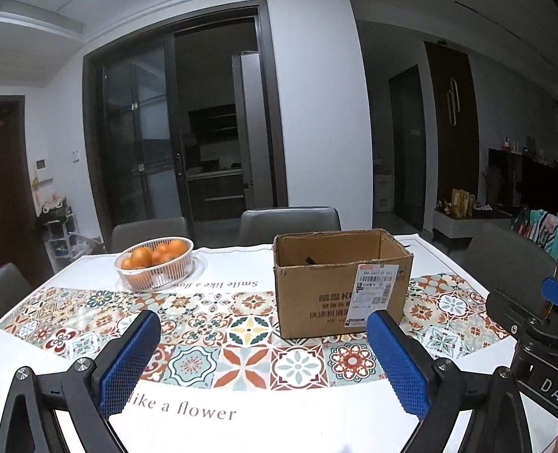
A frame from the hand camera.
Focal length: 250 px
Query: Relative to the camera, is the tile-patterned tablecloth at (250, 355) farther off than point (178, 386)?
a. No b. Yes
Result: b
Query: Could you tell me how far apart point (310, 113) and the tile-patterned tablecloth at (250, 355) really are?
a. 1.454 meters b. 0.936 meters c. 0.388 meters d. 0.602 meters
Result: a
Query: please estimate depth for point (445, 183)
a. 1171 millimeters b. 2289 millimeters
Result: b
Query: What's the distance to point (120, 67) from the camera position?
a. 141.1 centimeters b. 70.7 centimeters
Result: a
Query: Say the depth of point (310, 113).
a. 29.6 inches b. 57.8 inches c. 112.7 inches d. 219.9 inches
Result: b
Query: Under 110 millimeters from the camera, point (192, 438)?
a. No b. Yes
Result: a
